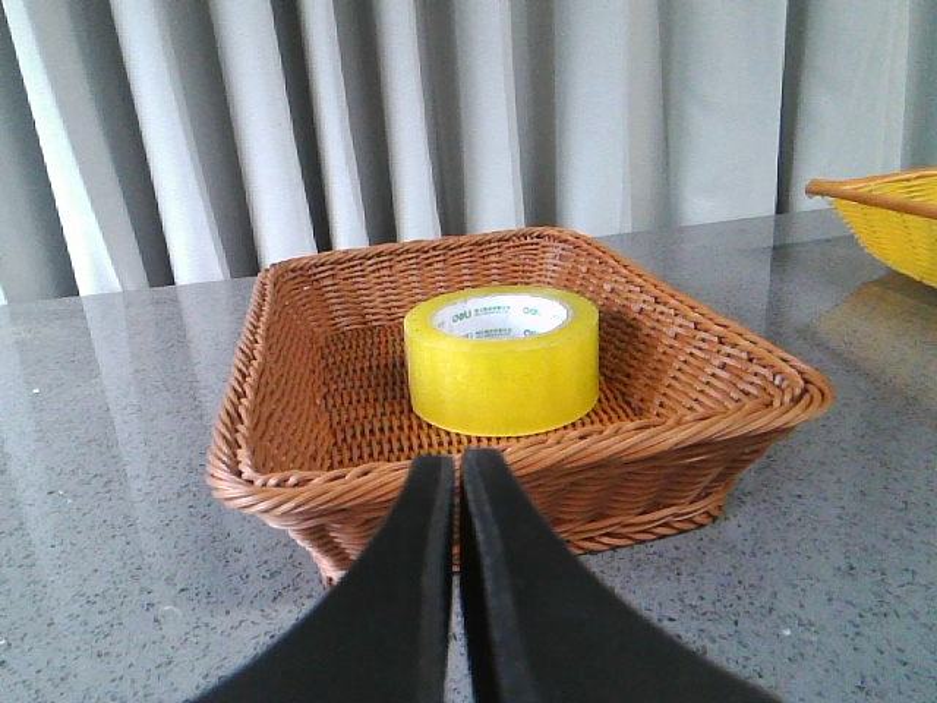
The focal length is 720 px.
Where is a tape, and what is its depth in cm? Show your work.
Location: (501, 362)
Edge pixels: (406, 361), (598, 361)
Size in the image = 598 - 406 = 192 px
True size ≈ 10.3 cm
Distance from the camera = focal length · true size / size in the image = 720 · 10.3 / 192 = 38.6 cm
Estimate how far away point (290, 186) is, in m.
0.728
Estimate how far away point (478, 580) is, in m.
0.087
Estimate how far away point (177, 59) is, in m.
0.672
